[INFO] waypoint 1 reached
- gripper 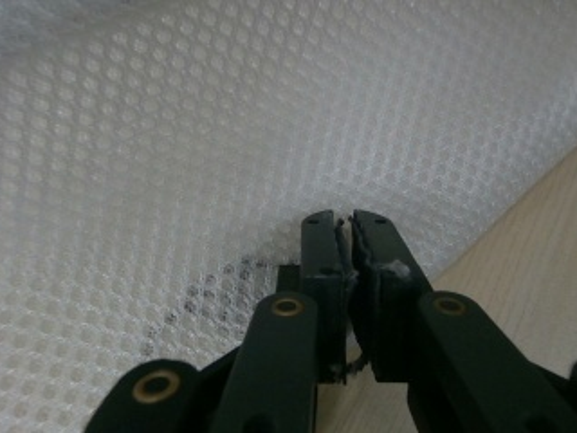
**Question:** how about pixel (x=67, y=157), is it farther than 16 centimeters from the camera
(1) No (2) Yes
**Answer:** 1

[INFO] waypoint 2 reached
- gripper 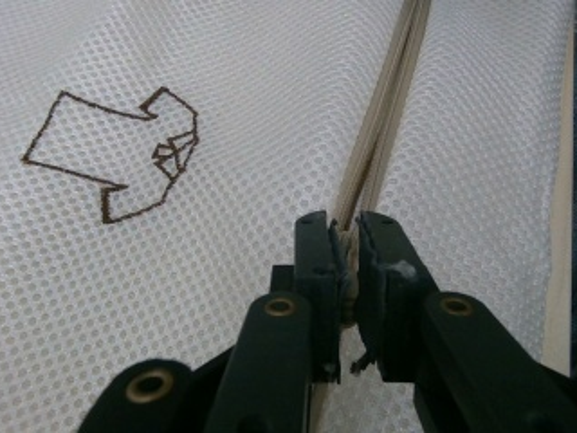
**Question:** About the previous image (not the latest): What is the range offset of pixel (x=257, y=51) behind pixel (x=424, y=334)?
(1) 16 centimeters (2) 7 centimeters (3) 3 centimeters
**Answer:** 3

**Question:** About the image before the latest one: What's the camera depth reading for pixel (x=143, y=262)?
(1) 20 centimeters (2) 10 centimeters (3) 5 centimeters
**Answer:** 2

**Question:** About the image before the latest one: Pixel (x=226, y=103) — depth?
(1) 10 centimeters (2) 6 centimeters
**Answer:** 1

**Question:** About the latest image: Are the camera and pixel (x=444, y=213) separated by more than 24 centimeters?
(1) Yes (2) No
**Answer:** 2

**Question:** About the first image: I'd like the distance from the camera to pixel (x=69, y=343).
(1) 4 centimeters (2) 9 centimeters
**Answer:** 2

